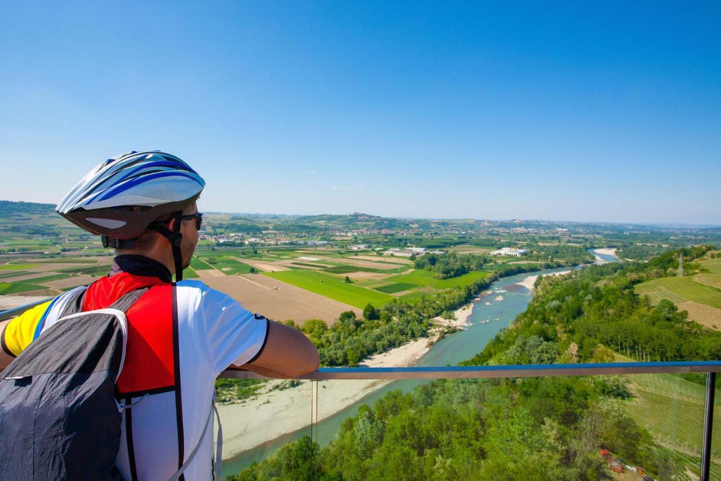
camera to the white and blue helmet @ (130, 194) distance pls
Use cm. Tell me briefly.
Close to 74.2 cm.
